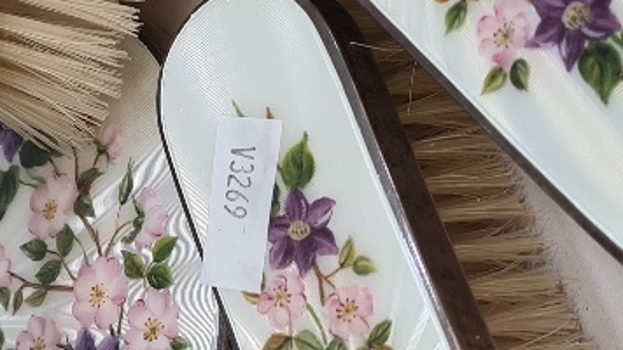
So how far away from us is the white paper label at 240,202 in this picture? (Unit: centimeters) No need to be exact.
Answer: Around 41 cm.
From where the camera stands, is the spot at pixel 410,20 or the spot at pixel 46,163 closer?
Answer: The spot at pixel 410,20.
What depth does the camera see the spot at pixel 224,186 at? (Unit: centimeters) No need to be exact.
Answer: Around 42 cm.
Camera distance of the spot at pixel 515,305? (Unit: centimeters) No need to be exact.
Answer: Around 41 cm.
